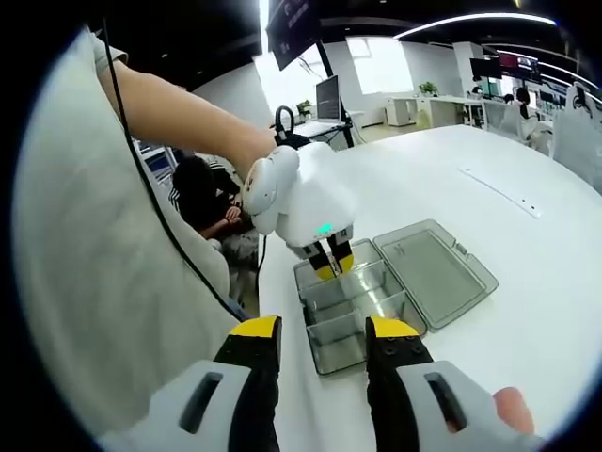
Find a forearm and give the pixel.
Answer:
(179,108)

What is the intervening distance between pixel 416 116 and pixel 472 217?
180.57 inches

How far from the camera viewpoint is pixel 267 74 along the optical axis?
318.9cm

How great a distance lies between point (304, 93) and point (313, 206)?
14.433ft

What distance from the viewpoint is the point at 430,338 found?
0.18 meters

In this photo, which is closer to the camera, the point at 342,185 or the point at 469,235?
the point at 342,185

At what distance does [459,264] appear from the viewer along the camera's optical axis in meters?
0.23

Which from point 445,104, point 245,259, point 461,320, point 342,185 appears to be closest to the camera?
point 342,185

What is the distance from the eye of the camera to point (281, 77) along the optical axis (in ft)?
10.69

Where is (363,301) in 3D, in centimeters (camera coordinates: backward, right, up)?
(-25.3, 6.4, -9.8)

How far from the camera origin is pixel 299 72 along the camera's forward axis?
322.5 centimetres

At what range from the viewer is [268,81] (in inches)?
129.09

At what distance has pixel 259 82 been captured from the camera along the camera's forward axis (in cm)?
326.6

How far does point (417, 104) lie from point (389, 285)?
4.25 m

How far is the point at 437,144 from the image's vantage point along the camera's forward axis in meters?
0.64

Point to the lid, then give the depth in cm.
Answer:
(433, 268), 24.1 cm

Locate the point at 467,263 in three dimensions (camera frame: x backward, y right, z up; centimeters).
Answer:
(-21.7, 21.2, -4.7)

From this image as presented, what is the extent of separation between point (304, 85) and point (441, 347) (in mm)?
4535

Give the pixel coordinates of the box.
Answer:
(363, 306)
